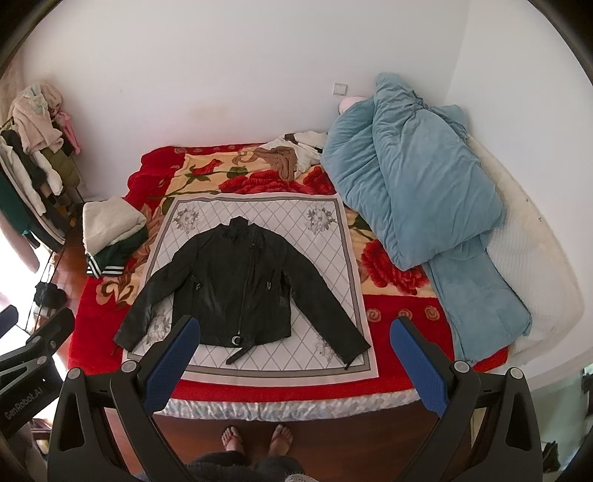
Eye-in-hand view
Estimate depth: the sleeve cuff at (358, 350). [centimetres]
64.1cm, roughly.
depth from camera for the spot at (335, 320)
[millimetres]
About 701mm from the camera.
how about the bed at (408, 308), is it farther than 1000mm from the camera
no
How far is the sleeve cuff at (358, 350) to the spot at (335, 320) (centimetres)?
Best guess: 12.4cm.
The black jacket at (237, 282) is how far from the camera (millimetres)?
Roughly 759mm from the viewpoint.
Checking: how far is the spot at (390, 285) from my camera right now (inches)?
It's about 31.8in away.
